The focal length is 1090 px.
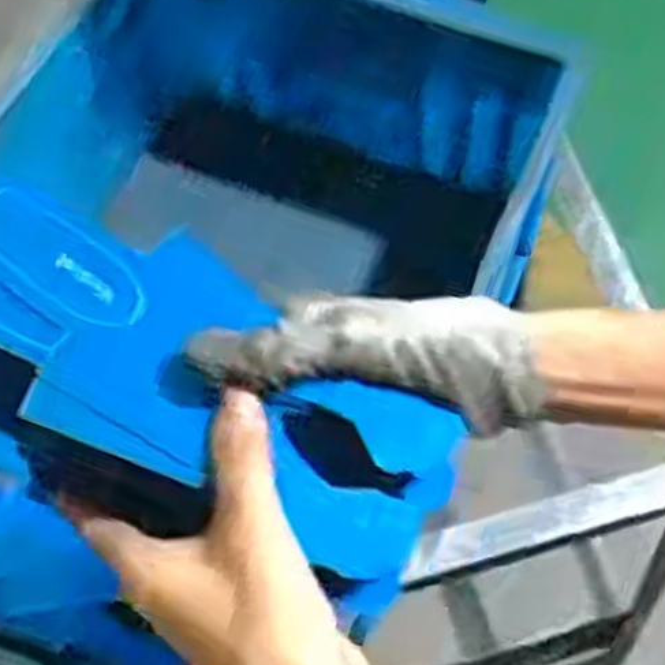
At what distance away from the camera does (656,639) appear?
4.116 ft

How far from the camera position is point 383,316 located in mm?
391

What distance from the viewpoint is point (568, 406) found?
1.348 feet

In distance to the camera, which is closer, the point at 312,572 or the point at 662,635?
the point at 312,572

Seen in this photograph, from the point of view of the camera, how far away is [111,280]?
39.9 centimetres

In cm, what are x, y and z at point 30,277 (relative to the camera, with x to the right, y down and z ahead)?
(-11.0, -2.0, 39.8)

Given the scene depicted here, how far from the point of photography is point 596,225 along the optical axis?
31.12 inches

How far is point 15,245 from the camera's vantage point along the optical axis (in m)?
0.402

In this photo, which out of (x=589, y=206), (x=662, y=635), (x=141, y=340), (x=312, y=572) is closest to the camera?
(x=312, y=572)

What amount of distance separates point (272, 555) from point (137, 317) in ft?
0.326

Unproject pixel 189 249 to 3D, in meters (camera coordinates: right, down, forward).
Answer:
(-0.053, -0.031, 0.398)

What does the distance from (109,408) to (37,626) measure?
0.261 metres

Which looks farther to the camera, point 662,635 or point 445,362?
point 662,635

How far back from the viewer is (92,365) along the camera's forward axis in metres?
0.388

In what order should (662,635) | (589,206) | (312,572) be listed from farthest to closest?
(662,635)
(589,206)
(312,572)

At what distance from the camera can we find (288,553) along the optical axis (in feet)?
1.172

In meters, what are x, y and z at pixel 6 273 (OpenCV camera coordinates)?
(-0.119, -0.022, 0.398)

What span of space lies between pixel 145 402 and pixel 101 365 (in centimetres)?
2.3

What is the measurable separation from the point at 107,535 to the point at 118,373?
0.058 meters

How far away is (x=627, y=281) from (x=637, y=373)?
39.6 centimetres

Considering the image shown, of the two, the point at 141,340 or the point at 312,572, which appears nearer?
the point at 312,572

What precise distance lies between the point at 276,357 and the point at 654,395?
14.5 cm

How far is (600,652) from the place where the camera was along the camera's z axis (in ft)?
3.752
